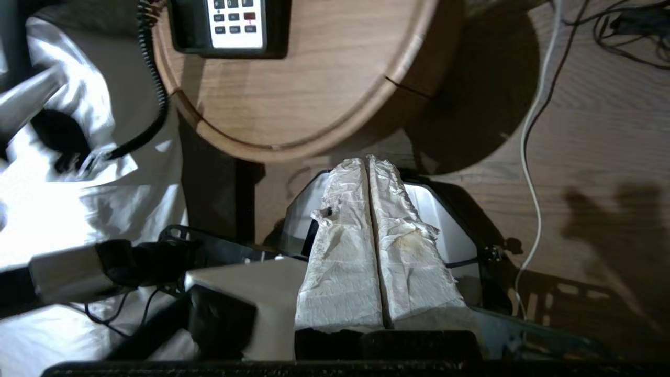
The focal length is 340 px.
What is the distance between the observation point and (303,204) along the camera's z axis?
769 mm

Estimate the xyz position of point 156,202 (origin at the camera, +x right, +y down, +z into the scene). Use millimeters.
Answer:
(-442, 31, 827)

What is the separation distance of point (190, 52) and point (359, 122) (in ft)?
0.766

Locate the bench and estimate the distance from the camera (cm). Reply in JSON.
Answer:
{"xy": [314, 104], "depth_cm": 35.5}

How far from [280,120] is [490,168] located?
24.63 inches

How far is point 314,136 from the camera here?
1.188 ft

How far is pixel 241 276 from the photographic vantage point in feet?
1.302

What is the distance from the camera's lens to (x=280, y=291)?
369 millimetres

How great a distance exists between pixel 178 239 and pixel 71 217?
0.720 feet

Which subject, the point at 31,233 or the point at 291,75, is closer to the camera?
the point at 291,75

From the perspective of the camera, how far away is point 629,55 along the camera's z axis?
0.667m

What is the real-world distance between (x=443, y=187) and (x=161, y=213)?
0.720 meters

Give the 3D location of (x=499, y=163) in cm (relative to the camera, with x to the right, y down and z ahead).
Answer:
(39.3, -6.3, 81.3)

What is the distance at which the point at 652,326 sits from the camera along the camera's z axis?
2.357ft

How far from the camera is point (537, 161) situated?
0.776m

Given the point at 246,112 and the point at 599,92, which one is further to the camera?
the point at 599,92

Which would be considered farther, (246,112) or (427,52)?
(246,112)

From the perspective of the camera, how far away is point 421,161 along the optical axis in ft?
2.935
